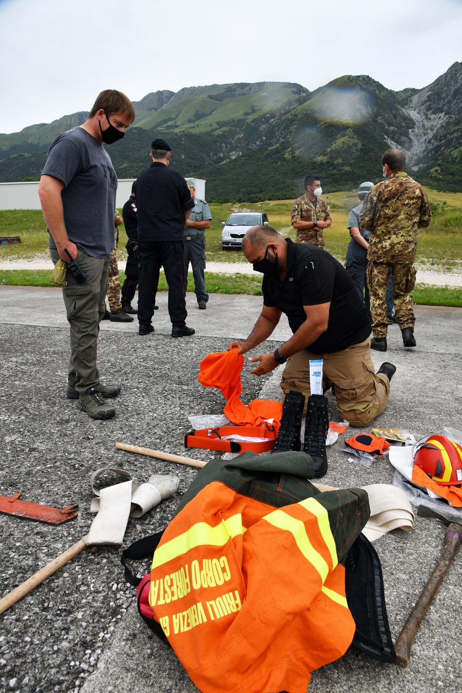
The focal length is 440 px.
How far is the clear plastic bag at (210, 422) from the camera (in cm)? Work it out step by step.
Edge pixels: (190, 422), (229, 420)
Actual size: about 30.2 cm
Size in the image = sqrt((229 - 190)^2 + (422 - 420)^2) = 39 px
Depth = focal length * actual size / size in the image = 440 * 30.2 / 39 = 340.7 cm
